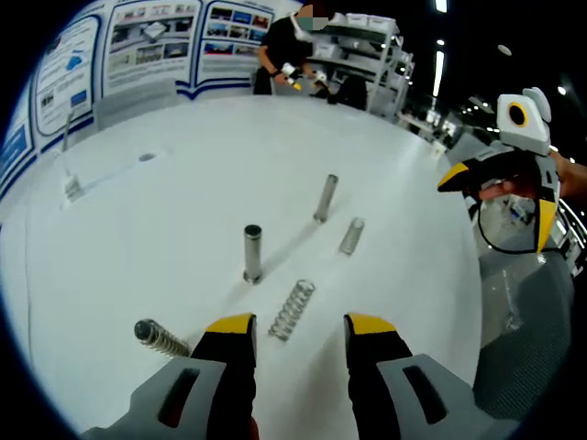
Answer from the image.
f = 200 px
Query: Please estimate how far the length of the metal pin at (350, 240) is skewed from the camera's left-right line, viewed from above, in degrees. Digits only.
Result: 60
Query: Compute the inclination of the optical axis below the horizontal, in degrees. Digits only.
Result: 41
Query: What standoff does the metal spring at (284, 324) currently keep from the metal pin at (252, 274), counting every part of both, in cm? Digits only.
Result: 2.7
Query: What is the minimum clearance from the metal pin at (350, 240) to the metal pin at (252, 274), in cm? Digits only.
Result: 8.7
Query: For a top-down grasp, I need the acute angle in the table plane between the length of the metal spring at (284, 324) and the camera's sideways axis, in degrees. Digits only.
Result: 63
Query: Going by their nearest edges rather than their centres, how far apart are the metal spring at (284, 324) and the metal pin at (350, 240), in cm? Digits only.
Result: 5.3
